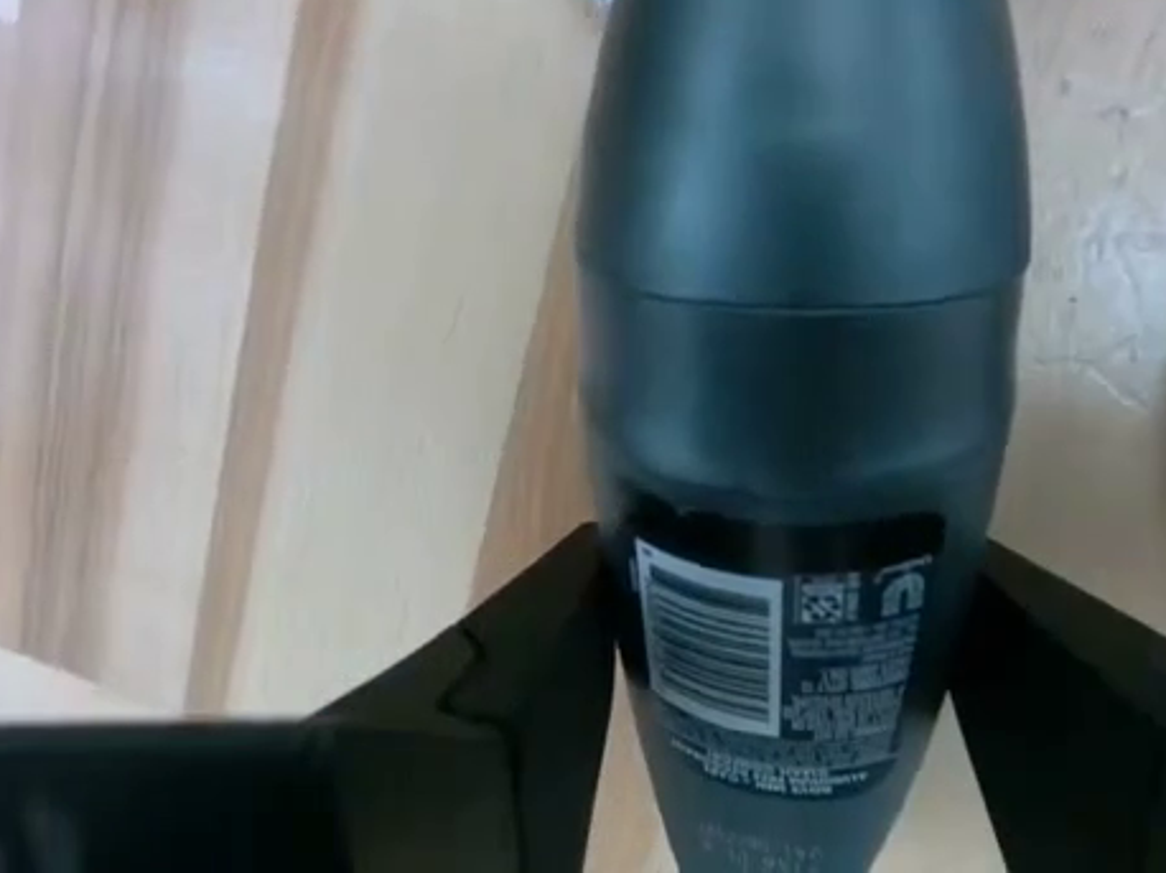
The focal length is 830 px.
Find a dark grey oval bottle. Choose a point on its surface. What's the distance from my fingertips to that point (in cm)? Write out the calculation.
Where the fingertips would meet: pixel (781, 561), depth ≈ 10.9 cm
Dark grey oval bottle: pixel (800, 339), depth ≈ 6.3 cm
Forward = object depth - fingertip depth = 6.3 - 10.9 = -4.6 cm
Right of the fingertips ≈ -0.3 cm
Down from the fingertips ≈ -2.5 cm
Straight-line distance = sqrt(forward^2 + right^2 + down^2) = sqrt((-4.6)^2 + (-0.3)^2 + (-2.5)^2) = 5.2 cm
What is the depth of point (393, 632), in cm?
12.7
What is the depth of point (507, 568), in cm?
12.2
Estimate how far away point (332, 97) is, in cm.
11.4
